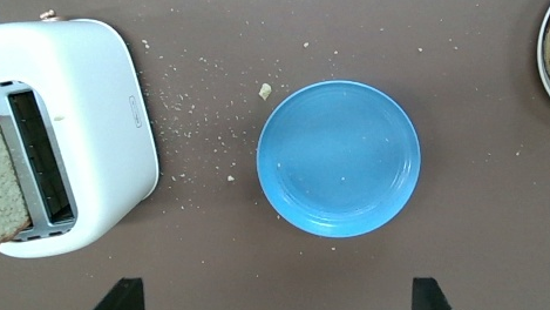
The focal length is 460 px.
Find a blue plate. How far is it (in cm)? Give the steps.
Pixel: (340, 145)
Edges: (257, 159), (420, 159)
Apparent size = 420 − 257 = 163 px
True size ≈ 19.7 cm
Depth = focal length × true size ÷ apparent size = 460 × 19.7 ÷ 163 = 55.6 cm
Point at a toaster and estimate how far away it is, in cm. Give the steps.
Pixel: (59, 81)
Edges: (11, 22), (85, 245)
Apparent size = √((85 − 11)² + (245 − 22)²) = 235 px
True size ≈ 21.5 cm
Depth = focal length × true size ÷ apparent size = 460 × 21.5 ÷ 235 = 42.1 cm
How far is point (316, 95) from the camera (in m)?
0.543
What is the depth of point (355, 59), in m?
0.547
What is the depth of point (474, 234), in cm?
58.9
